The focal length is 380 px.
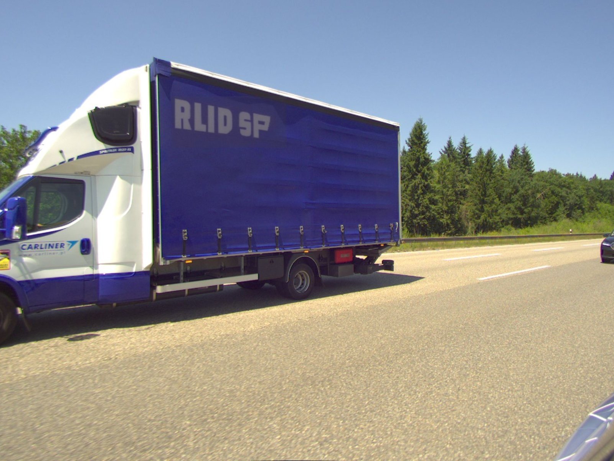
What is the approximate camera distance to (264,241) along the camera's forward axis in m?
6.90

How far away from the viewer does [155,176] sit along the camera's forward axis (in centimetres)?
580

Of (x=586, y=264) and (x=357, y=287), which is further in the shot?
(x=586, y=264)

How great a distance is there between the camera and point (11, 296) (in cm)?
464

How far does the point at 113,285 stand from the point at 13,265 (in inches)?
47.8

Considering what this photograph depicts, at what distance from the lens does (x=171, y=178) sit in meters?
5.93

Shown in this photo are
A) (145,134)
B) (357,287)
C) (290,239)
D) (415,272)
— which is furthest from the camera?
(415,272)

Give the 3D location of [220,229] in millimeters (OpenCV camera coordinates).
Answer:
(-1439, -20, 6294)

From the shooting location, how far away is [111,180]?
5556 millimetres

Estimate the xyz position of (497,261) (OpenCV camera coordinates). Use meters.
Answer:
(8.15, 1.26, 16.60)

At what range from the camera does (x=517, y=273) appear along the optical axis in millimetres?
12381

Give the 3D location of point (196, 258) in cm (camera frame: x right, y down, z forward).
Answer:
(-177, 43, 606)

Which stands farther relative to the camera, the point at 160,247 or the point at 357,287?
the point at 357,287

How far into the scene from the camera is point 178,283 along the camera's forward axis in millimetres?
5958

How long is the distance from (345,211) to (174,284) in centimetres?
404

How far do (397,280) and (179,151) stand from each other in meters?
6.92

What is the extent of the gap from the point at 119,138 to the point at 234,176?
6.00ft

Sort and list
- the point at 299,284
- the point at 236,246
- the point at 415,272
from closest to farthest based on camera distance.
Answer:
the point at 236,246, the point at 299,284, the point at 415,272

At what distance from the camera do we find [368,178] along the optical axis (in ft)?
29.3

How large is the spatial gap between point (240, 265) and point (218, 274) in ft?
2.33

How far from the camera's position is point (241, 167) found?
656 cm

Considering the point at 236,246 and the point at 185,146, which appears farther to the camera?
the point at 236,246

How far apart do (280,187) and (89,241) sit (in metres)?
3.33
